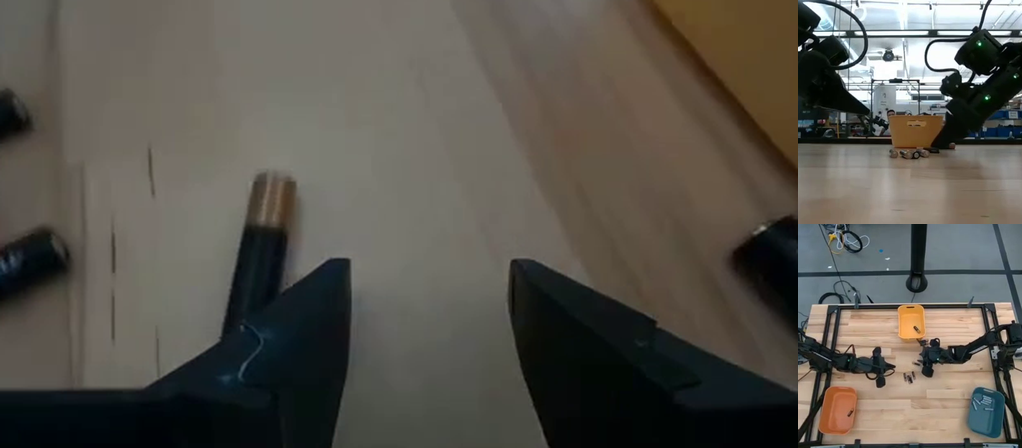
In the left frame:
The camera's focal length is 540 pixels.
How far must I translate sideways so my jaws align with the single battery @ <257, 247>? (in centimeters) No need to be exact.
left 4
